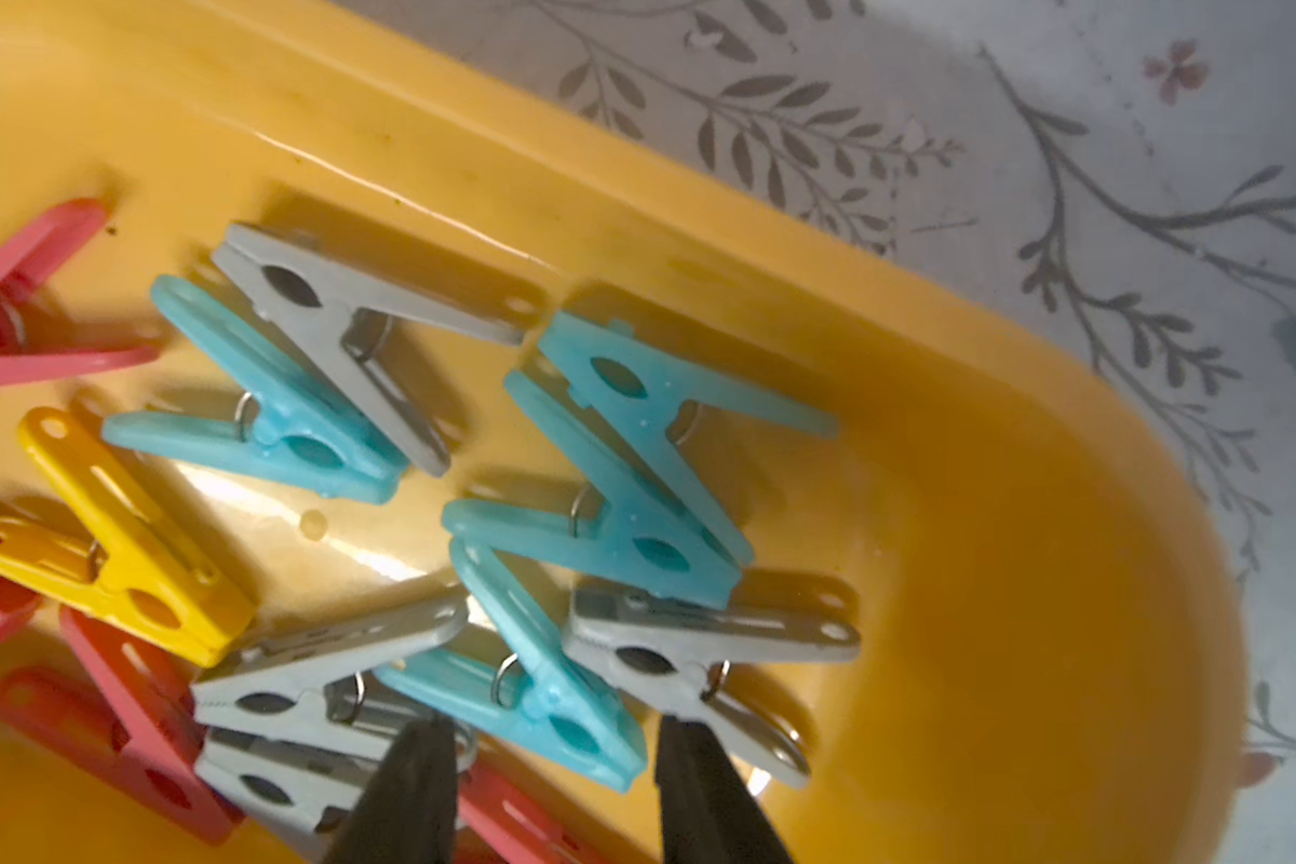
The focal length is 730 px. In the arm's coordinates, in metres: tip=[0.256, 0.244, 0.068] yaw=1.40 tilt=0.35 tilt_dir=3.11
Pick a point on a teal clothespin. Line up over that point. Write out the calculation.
Teal clothespin: pixel (536, 697)
Where the gripper would land: (569, 604)
Offset right in the image ~ -0.006 m
Offset up in the image ~ -0.017 m
Image right, in the arm's axes = (cos(yaw), sin(yaw)) = (cos(1.40), sin(1.40)) = (0.170, 0.985)
Image up, in the arm's axes = (-sin(yaw), cos(yaw)) = (-0.985, 0.170)
Move = offset right * image right + offset up * image up = -0.006 * (0.170, 0.985) + (-0.017) * (-0.985, 0.170) = (0.016, -0.009) m
New position = tip + move = (0.256, 0.244) + (0.016, -0.009) = (0.272, 0.235) m
Distance to move = sqrt(0.016**2 + (-0.009)**2) = 0.018 m
Lined up before moving (within 0.02 m)? 0.018 < 0.02, so yes
